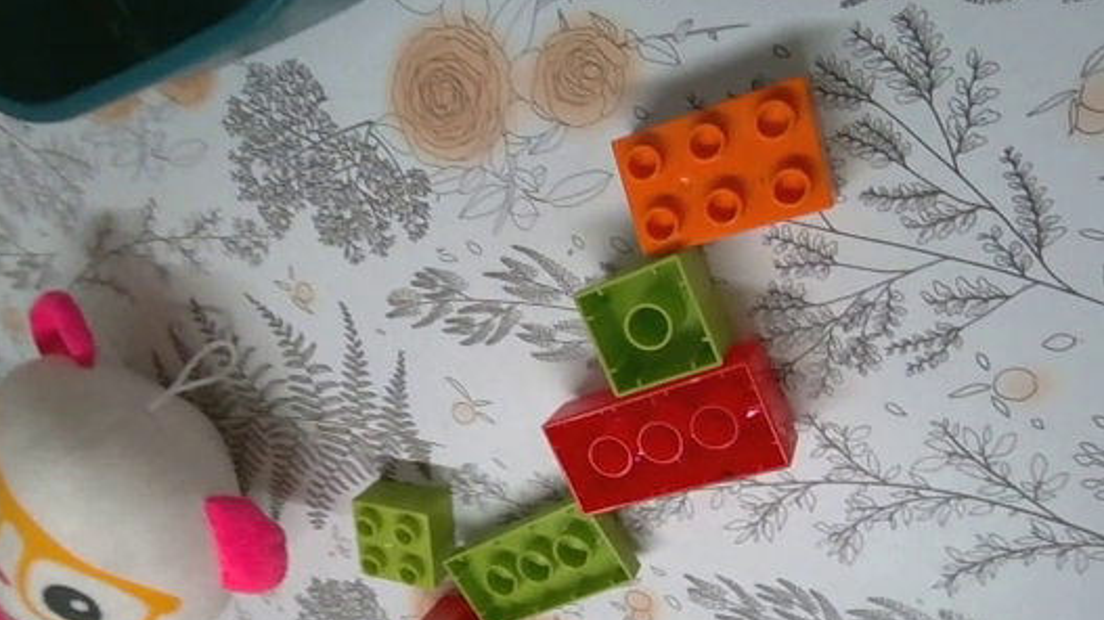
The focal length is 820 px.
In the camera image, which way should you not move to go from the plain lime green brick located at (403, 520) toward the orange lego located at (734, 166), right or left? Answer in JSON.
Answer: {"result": "left"}
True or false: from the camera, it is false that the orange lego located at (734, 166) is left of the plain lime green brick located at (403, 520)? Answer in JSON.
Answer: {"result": "true"}
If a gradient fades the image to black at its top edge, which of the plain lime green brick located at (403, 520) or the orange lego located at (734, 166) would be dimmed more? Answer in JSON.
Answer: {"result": "the orange lego"}
